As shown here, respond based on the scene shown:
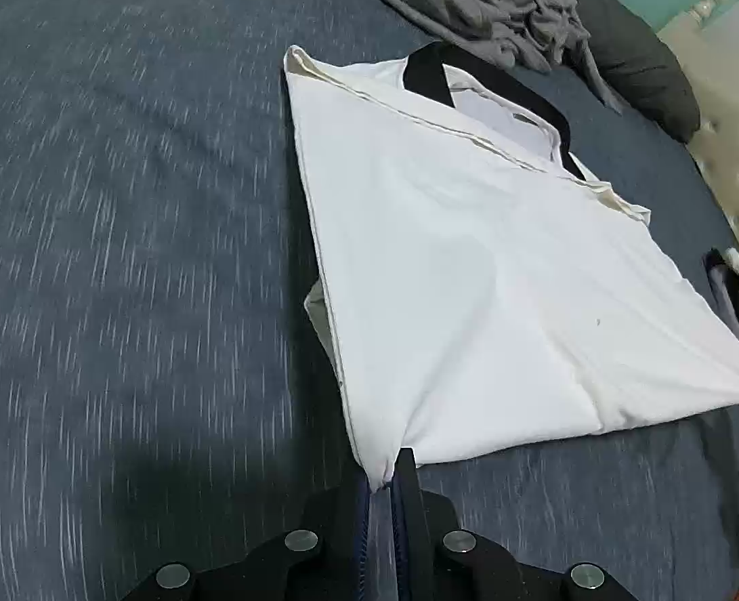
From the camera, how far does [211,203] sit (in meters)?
0.203

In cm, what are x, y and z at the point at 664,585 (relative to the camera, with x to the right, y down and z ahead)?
(26.8, 24.6, 23.7)

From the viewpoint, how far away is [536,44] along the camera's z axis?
1.854 ft

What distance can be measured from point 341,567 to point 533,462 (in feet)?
0.665

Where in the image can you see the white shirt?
(484,286)

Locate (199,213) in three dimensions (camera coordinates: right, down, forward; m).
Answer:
(-0.086, -0.046, 0.198)

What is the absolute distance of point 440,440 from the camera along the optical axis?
0.147 metres

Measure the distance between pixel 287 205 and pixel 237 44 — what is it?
17.0 centimetres

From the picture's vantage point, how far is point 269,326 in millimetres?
192

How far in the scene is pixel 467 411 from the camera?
0.155 m

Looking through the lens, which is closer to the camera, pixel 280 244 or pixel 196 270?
pixel 196 270

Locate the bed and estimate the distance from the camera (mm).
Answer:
(71, 225), 161 mm

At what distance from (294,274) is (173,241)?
0.064 m

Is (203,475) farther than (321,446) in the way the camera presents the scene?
No

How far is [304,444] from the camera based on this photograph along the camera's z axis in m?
0.176

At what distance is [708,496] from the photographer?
1.063 ft

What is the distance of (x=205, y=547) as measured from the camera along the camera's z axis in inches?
5.36

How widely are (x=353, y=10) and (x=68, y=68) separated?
1.026 feet

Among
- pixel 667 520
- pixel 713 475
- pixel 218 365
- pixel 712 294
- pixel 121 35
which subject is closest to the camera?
pixel 218 365
